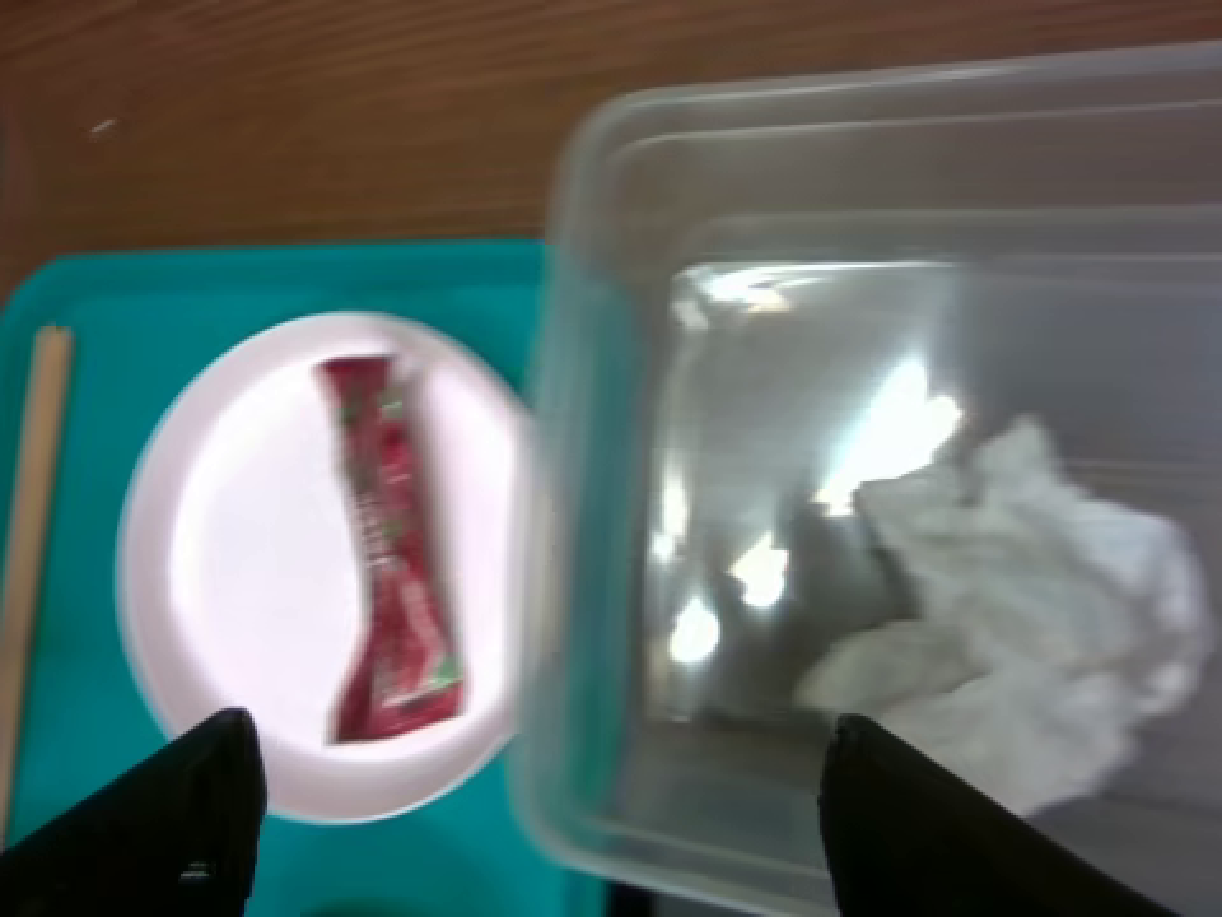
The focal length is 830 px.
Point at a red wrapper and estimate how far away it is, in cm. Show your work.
Position in the image: (406, 683)
Edges: (386, 356), (399, 733)
Size in the image = sqrt((399 - 386)^2 + (733 - 356)^2) = 377 px
Actual size ≈ 14.1 cm
Distance = focal length * actual size / size in the image = 830 * 14.1 / 377 = 31.0 cm
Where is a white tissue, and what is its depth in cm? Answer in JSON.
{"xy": [1050, 650], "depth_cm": 20.6}
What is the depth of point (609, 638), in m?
0.25
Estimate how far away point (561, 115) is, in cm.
32.0
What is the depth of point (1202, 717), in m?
0.23
